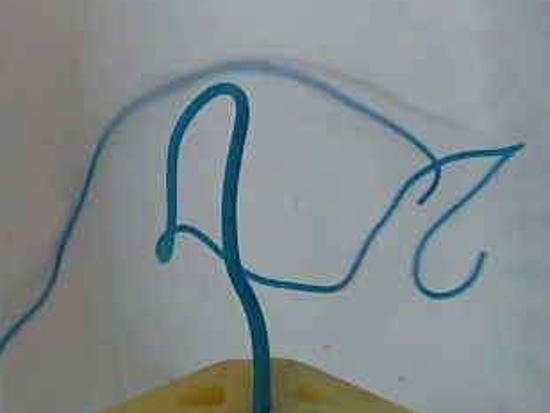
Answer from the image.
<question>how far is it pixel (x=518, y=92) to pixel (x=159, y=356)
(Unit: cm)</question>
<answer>About 14.4 centimeters</answer>
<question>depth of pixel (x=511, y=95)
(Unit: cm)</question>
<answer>About 22.3 centimeters</answer>
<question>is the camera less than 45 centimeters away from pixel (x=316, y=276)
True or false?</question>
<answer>True</answer>
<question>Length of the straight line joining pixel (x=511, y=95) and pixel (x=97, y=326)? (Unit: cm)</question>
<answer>About 15.3 centimeters</answer>
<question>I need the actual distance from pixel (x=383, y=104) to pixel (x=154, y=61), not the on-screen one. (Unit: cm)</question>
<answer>About 8.0 centimeters</answer>
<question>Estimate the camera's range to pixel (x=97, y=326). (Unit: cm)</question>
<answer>About 23.3 centimeters</answer>
